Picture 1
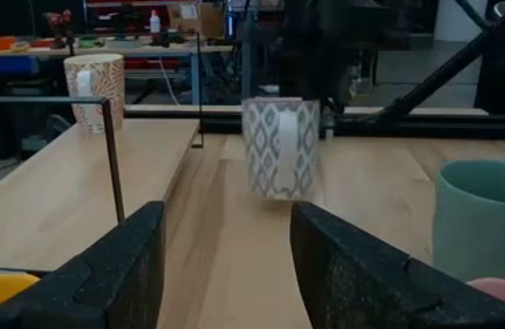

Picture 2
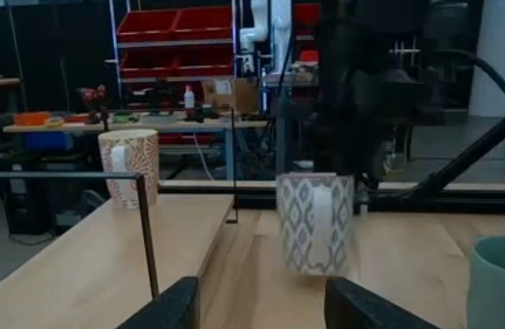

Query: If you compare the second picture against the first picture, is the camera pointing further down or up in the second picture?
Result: Up.
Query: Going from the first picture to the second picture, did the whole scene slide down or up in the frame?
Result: Down.
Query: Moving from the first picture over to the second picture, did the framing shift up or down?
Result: Up.
